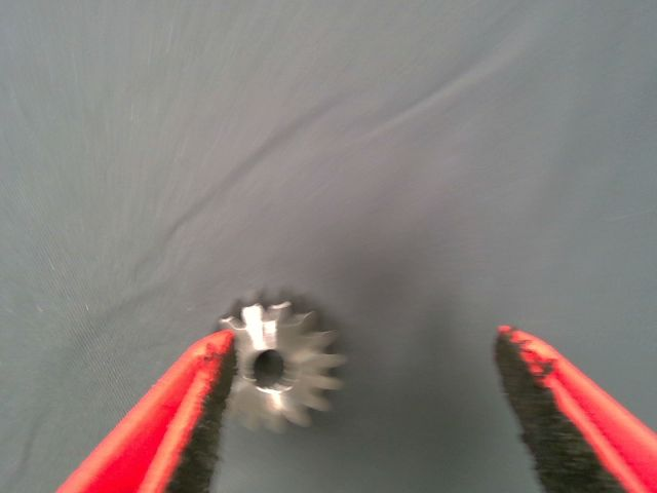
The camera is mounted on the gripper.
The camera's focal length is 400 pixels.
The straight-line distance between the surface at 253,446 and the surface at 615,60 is 0.252 metres.
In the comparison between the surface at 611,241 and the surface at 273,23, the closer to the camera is the surface at 273,23.
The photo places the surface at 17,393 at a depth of 0.173 metres.
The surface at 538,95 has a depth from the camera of 0.181 metres.
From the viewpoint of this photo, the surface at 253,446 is 0.191 metres away.
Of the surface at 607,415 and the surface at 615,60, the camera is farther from the surface at 615,60.
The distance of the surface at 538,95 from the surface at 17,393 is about 0.271 metres.
